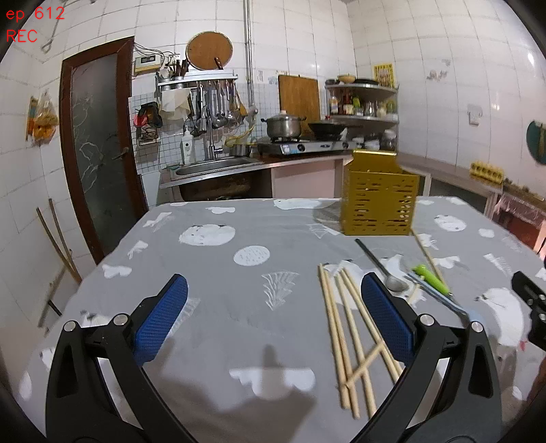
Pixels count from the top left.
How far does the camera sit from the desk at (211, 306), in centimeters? approximately 25 centimeters
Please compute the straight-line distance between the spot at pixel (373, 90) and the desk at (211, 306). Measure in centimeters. approximately 220 centimeters
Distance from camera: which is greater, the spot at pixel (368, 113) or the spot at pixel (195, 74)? the spot at pixel (368, 113)
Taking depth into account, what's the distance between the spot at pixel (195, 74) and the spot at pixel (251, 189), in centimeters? approximately 97 centimeters
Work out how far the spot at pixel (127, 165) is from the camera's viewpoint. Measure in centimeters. approximately 124 centimeters
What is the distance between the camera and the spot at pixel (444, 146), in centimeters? approximately 133 centimeters
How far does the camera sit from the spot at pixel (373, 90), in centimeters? approximately 162 centimeters
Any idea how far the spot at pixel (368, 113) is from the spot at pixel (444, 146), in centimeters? approximately 80 centimeters
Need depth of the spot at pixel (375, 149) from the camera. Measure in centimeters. approximately 162 centimeters
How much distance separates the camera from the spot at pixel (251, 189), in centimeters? approximately 135 centimeters
